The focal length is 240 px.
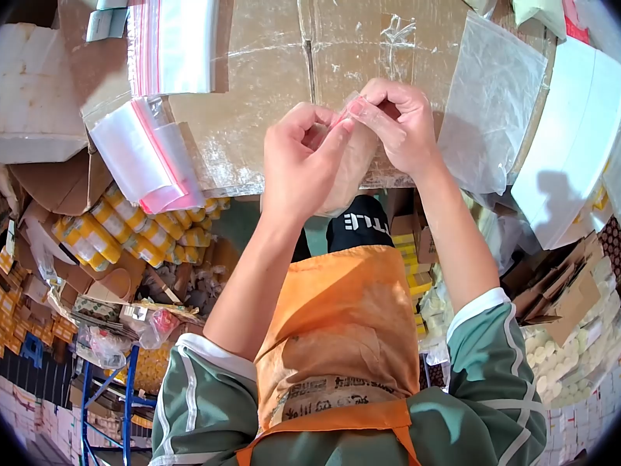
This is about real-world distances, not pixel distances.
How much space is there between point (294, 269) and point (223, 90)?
14.51 inches

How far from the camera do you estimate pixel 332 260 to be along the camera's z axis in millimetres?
489

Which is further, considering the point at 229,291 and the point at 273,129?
the point at 229,291

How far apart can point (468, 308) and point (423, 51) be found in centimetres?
38.1

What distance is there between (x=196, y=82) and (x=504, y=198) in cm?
82.6

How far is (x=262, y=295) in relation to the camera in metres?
0.24

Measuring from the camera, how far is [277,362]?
1.359ft

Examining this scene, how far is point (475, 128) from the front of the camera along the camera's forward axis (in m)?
0.33

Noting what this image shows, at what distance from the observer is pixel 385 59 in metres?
0.27

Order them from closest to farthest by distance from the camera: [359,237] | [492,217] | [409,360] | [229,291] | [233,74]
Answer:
[229,291]
[233,74]
[409,360]
[359,237]
[492,217]

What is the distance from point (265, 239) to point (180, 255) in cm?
101.7

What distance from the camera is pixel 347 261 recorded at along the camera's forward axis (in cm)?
47.8

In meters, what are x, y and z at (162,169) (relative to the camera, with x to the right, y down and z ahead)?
(-0.271, -0.112, 0.363)

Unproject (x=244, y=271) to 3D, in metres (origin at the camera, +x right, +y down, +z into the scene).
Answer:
(-0.067, 0.039, 0.234)

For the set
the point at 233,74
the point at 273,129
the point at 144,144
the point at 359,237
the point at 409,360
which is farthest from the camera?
the point at 359,237

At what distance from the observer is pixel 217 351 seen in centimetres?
25.1

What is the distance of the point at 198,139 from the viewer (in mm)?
354

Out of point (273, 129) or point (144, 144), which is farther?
point (144, 144)

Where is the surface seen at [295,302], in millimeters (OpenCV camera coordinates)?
(-28, 134, 451)

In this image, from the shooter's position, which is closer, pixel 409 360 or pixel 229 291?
pixel 229 291

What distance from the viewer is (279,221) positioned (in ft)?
0.68

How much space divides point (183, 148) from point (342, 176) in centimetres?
29.2

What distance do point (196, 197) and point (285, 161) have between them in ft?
1.03
